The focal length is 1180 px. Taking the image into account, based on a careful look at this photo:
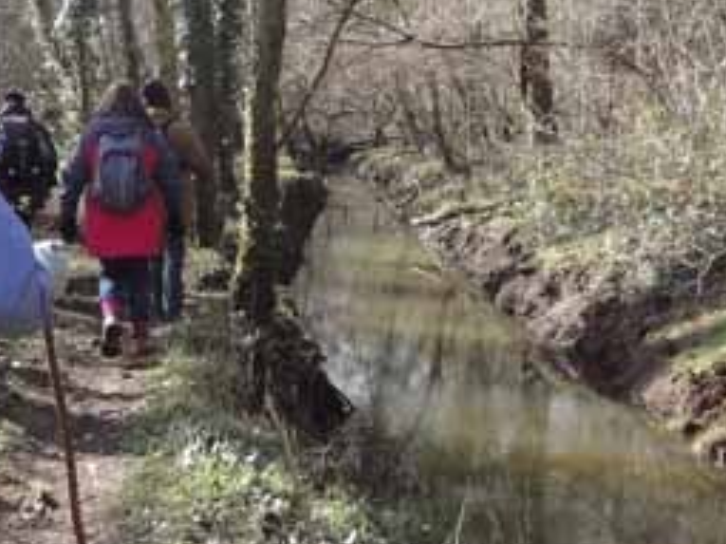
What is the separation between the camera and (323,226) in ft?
85.7

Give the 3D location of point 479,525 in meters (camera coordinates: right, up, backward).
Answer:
(0.77, -1.67, -7.73)

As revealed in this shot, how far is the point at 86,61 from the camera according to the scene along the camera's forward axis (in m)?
20.5

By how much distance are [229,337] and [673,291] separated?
17.7 ft

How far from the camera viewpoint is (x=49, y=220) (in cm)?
1791

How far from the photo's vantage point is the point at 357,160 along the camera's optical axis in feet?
137

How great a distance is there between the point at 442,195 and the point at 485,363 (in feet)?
39.9

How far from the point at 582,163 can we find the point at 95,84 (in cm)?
1078

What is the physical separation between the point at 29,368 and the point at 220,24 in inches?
358

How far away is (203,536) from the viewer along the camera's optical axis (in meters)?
5.34

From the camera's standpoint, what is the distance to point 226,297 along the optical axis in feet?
35.5

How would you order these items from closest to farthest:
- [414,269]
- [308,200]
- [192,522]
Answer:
[192,522]
[308,200]
[414,269]

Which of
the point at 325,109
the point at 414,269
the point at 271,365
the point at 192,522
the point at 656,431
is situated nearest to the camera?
the point at 192,522

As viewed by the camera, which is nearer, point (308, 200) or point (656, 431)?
point (656, 431)

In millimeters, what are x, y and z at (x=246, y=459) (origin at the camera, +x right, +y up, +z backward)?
(-627, -1013, -6374)

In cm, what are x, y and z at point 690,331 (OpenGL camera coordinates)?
(317, -58, -1134)

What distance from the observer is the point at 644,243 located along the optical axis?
13.3 m

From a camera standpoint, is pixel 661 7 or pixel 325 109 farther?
pixel 325 109

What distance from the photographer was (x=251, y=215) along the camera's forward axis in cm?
942

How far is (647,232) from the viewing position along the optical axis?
1338 centimetres

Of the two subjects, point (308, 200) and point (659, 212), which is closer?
point (659, 212)

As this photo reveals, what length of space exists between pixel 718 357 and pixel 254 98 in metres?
4.68

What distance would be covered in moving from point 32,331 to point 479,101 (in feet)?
69.2
